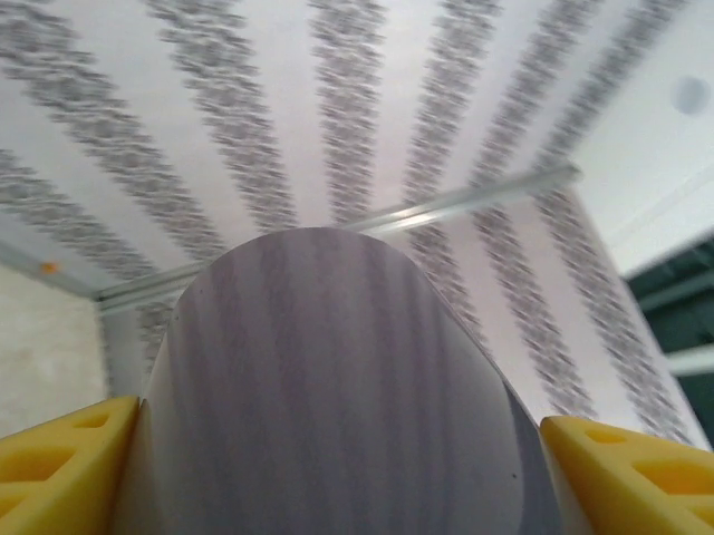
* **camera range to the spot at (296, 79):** 48cm.
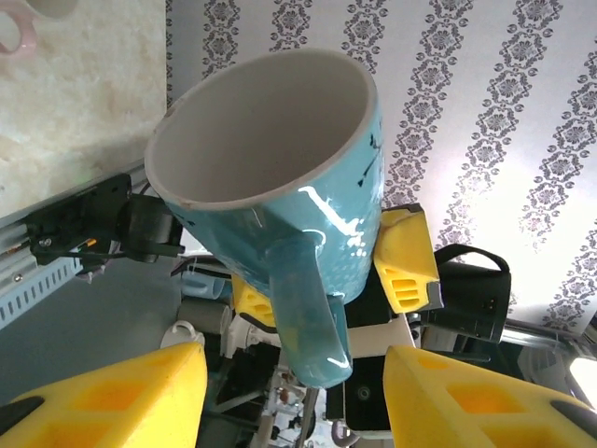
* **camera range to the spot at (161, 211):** 48cm.
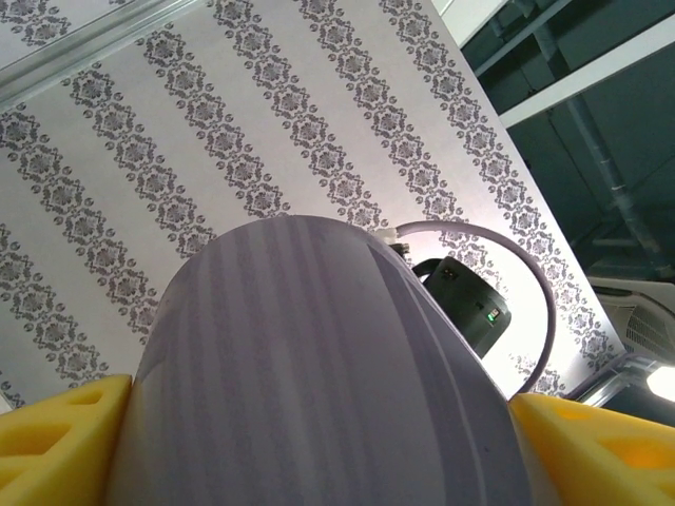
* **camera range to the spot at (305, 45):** 72cm.
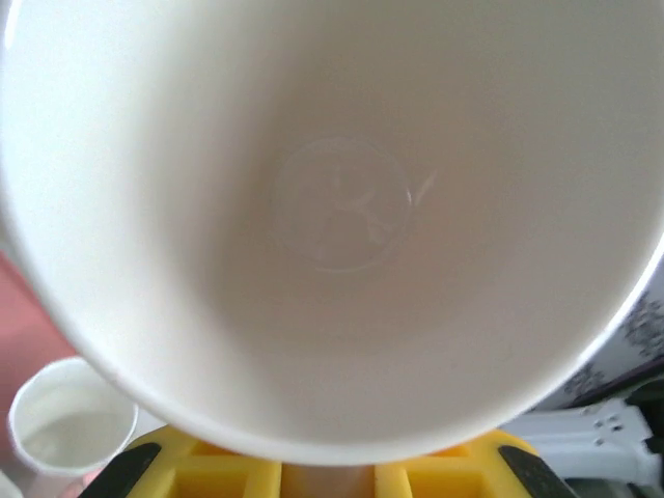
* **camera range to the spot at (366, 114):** 11cm.
